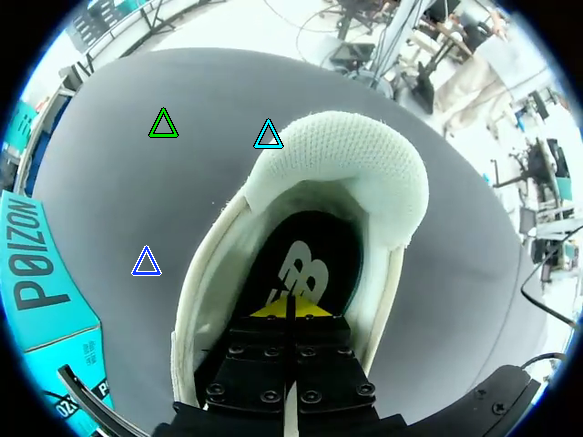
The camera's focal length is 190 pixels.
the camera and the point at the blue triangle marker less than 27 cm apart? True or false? true
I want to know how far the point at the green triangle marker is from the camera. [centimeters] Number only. 15.5
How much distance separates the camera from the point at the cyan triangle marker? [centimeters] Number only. 15.7
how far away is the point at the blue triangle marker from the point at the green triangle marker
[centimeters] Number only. 14.7
